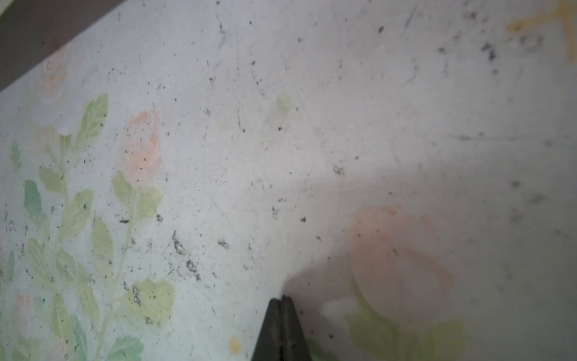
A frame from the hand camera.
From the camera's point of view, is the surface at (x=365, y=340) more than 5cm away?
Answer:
Yep.
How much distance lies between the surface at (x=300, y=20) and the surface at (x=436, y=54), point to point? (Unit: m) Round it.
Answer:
0.06m
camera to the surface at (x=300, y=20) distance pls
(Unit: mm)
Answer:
Approximately 101mm.
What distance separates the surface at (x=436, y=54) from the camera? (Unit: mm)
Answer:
Looks like 81mm.
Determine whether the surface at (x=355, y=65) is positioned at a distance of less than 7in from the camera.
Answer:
Yep.
